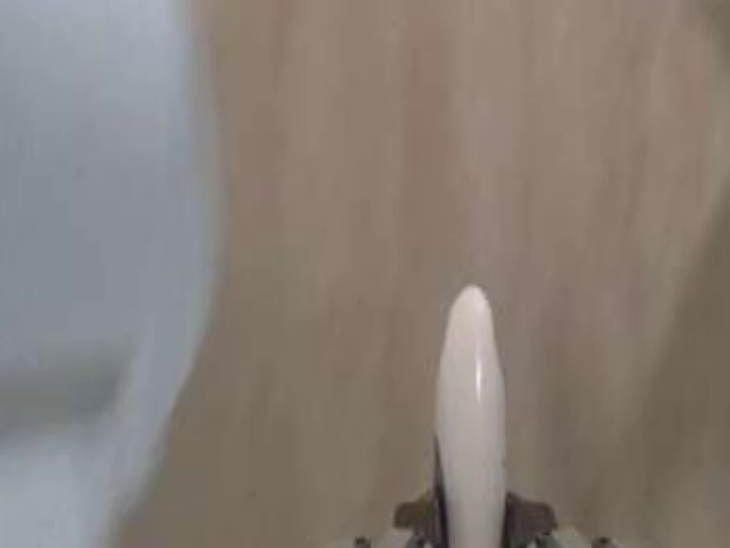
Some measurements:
[request] what's the gap in depth from the spot at (49, 387) to the spot at (238, 334)
A. 28.8 inches
B. 20.0 inches
C. 13.9 inches
[reply] C.
[request] Camera-to-spot at (26, 221) range?
A. 5.9 inches
B. 4.2 inches
C. 8.3 inches
D. 11.7 inches
[reply] C.
[request] I'd like the distance from the camera to the spot at (494, 504).
A. 4.5 inches
B. 6.9 inches
[reply] B.
[request] Which one is more in the foreground, the spot at (538, 227) or the spot at (13, 259)?
A. the spot at (538, 227)
B. the spot at (13, 259)
[reply] B.
[request] what depth is the spot at (691, 28) at
A. 75.6 inches
B. 37.7 inches
C. 18.9 inches
[reply] C.
[request] Give me the direct distance from the spot at (538, 227) to the spot at (494, 504).
A. 8.3 inches
B. 23.3 inches
C. 13.9 inches
[reply] C.
[request] How long would a straight line from the spot at (691, 28) to the spot at (49, 387) be?
A. 38.3 inches
B. 17.8 inches
[reply] B.
